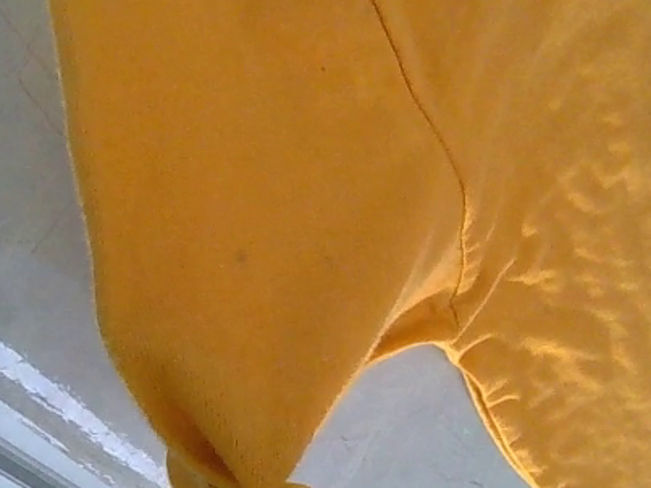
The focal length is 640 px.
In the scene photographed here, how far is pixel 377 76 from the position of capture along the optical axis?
0.619ft

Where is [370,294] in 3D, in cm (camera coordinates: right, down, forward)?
(1.2, 1.5, 18.2)

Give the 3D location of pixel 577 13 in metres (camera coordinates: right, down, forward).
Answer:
(0.082, -0.075, 0.221)

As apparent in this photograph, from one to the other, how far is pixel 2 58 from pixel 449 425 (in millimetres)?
202

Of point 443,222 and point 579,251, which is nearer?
point 443,222

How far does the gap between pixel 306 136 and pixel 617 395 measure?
0.196m

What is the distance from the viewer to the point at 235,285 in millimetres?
157

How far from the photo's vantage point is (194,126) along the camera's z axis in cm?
16.4

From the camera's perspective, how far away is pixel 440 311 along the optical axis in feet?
0.733

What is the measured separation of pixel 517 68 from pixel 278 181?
9.3 cm

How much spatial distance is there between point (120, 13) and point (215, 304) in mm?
74

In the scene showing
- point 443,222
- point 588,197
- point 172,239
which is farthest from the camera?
point 588,197

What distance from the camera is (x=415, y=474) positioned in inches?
9.98

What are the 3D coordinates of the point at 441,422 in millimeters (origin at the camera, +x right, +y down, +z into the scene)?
(45, 70, 251)

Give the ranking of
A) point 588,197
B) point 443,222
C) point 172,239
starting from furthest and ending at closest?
point 588,197 > point 443,222 > point 172,239

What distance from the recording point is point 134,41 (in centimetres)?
15.5

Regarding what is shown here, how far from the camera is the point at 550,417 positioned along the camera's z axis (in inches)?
10.56

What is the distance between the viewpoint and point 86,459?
18.6 cm

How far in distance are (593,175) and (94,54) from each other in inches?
7.13

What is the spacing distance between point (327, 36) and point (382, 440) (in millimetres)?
146

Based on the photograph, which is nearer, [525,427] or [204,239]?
[204,239]

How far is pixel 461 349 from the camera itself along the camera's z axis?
23.5 centimetres

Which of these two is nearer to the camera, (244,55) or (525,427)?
(244,55)
